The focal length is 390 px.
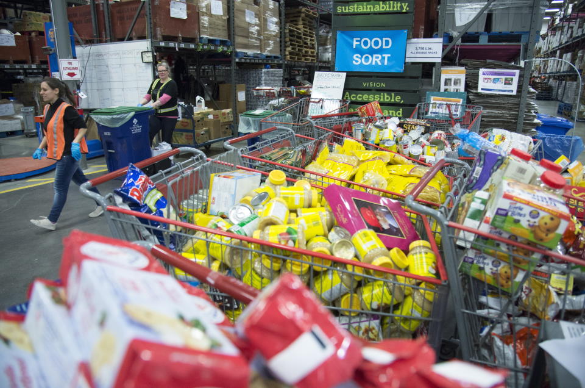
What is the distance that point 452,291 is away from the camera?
1717 mm

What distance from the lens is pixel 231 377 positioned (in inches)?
27.0

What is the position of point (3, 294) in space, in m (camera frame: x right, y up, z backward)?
(-2.25, -0.79, -3.04)

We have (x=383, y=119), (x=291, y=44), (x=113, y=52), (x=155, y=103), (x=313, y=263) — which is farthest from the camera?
(x=291, y=44)

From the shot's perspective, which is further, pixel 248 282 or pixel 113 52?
pixel 113 52

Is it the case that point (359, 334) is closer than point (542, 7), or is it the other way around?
point (359, 334)

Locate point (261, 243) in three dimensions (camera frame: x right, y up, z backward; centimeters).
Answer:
(-13, -21, -167)

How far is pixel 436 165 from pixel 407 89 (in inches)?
162

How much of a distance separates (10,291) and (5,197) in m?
2.87

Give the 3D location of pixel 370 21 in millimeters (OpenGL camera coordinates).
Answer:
(1248, 2753, -6215)

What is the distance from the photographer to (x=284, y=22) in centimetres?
1117

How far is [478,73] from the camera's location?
6035 millimetres

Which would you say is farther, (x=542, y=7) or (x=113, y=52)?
(x=113, y=52)

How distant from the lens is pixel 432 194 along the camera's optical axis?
2930 millimetres

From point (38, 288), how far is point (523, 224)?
161 cm

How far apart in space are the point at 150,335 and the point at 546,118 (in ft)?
29.8

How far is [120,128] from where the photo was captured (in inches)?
211

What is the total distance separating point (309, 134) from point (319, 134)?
13 centimetres

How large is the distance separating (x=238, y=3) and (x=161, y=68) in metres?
3.66

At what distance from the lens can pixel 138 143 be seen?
5.63m

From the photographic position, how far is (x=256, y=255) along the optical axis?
6.41 ft

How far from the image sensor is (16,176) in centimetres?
608

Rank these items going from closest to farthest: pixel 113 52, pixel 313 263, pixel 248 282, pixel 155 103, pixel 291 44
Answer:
pixel 313 263 < pixel 248 282 < pixel 155 103 < pixel 113 52 < pixel 291 44
